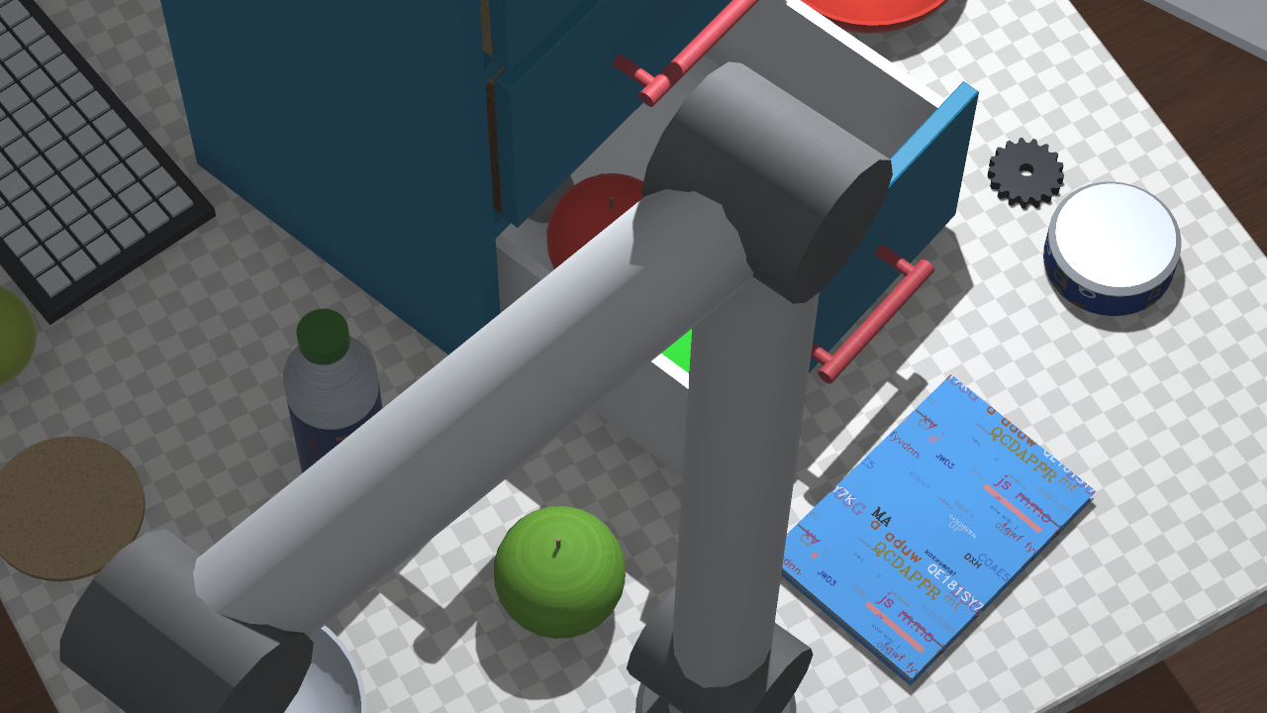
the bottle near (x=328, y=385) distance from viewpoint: 6 ft
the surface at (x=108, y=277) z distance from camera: 6 ft
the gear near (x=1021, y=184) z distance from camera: 7 ft
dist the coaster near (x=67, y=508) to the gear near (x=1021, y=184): 2 ft
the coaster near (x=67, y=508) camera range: 6 ft
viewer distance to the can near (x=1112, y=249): 6 ft
